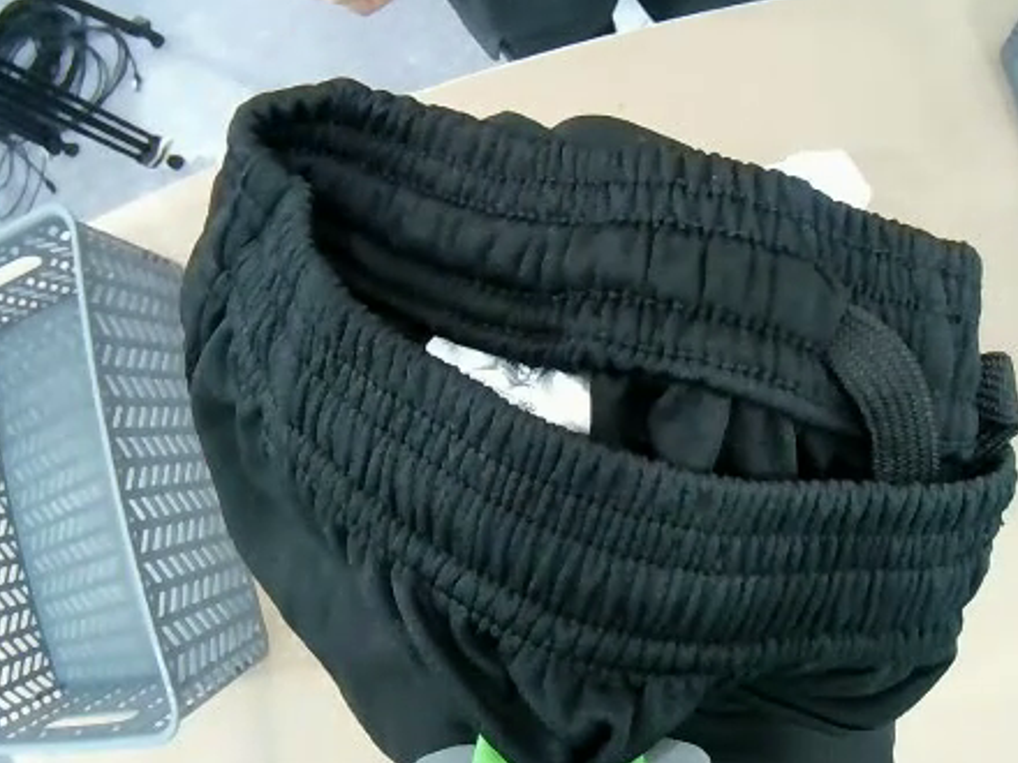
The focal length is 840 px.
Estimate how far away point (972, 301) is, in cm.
11.6
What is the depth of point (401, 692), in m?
0.129
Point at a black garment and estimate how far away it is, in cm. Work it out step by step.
Position in the image: (736, 572)
Edge pixels: (482, 733), (676, 144)
Size in the image = √((676 - 482)² + (733 - 144)²) = 620 px
Real size ≈ 8.7 cm
Distance = focal length × real size / size in the image = 840 × 8.7 / 620 = 11.8 cm
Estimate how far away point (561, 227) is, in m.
0.111
